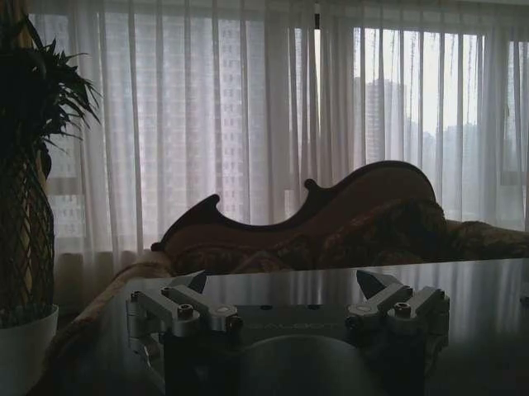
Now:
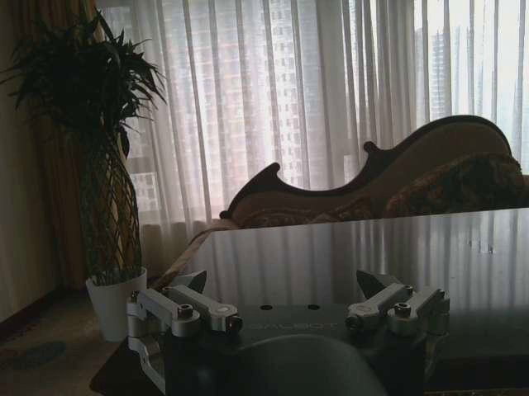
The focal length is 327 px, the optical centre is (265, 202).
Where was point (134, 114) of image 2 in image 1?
[59, 131]
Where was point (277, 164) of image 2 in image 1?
[217, 196]
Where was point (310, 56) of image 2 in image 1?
[256, 91]
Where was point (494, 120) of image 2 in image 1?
[420, 168]
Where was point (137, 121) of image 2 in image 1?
[63, 139]
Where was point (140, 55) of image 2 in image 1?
[73, 69]
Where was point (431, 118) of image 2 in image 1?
[367, 161]
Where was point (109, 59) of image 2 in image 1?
[34, 68]
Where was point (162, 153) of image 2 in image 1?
[92, 175]
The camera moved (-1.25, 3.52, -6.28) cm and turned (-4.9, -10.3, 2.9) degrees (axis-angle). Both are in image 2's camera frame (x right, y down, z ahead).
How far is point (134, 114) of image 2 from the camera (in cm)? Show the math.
In image 1: (59, 131)
Lens distortion: small
Without the rotation = (59, 131) rotated by (4.9, 10.3, -2.9) degrees = (127, 117)
Disparity in x = 127 - 134 = -7 px, too small to triangulate
Estimated depth ~ 177.4 cm
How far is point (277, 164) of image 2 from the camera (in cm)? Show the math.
In image 1: (217, 196)
Lens distortion: small
Without the rotation = (217, 196) rotated by (4.9, 10.3, -2.9) degrees = (275, 169)
Disparity in y = 169 - 164 = 5 px, too small to triangulate
Estimated depth ~ 186.5 cm
